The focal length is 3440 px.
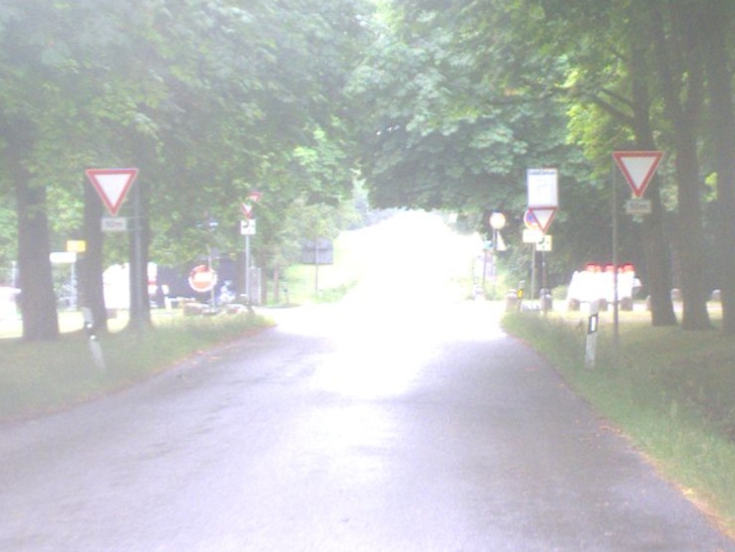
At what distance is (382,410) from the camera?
106ft

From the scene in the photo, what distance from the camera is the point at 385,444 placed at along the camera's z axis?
2714 centimetres

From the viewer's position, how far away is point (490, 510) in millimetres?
20197

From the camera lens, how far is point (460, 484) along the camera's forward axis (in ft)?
72.7
